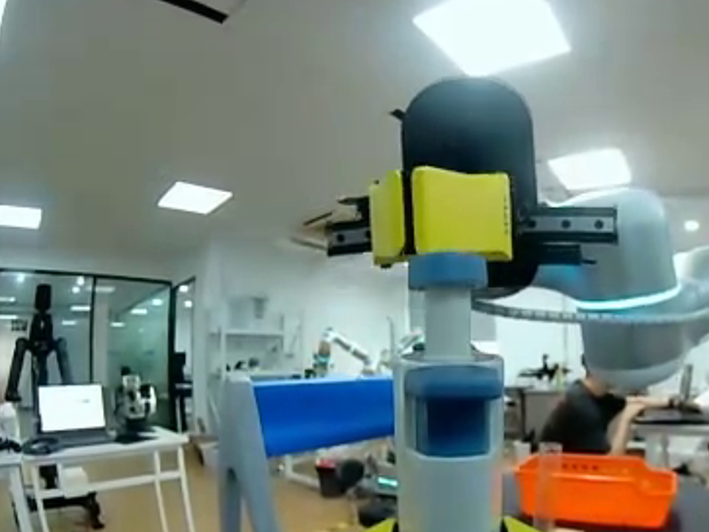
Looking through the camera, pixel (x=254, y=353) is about 4984 mm away.
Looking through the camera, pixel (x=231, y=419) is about 328 mm away.
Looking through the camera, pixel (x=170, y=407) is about 5377 mm away.
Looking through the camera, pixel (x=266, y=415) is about 344 mm away.
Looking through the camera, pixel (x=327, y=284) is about 6002 mm away.
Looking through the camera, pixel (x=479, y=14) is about 1635 mm away.
